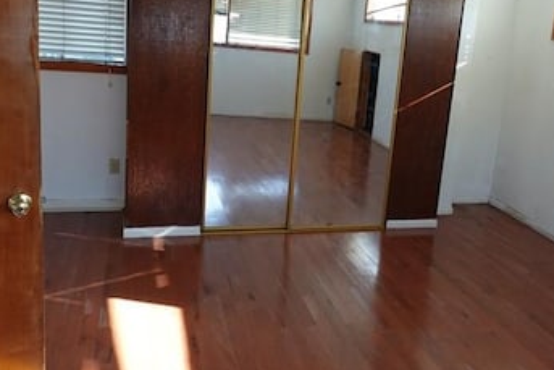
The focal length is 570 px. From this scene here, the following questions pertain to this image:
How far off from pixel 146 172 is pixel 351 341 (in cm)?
177

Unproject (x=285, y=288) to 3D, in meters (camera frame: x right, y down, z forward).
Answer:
(0.06, 0.58, 3.30)

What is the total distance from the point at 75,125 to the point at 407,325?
2625mm

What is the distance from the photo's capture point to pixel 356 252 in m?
3.91

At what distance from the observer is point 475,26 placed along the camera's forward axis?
4.32m

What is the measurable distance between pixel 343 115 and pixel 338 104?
108 millimetres

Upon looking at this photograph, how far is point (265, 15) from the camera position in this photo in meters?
3.78

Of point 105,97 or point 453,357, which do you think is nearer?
point 453,357

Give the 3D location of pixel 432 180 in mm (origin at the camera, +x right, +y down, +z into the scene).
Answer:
(1221, -38, 4389)

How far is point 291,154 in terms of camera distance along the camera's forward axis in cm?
408

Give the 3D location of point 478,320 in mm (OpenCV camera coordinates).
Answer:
(1097, 736, 3042)

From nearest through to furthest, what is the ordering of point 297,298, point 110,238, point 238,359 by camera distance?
1. point 238,359
2. point 297,298
3. point 110,238

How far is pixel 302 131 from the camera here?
405 cm

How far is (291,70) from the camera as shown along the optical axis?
12.8ft

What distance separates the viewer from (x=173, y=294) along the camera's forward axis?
10.4 feet

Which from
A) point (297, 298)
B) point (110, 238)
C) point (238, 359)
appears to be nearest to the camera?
point (238, 359)

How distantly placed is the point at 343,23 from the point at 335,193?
1.29 metres

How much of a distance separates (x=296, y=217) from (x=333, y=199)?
36 centimetres

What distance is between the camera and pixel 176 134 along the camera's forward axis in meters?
3.76

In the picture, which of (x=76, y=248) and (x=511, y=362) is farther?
(x=76, y=248)

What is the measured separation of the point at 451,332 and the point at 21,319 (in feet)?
6.52

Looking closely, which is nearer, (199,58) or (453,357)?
(453,357)

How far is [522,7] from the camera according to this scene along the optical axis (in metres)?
4.54
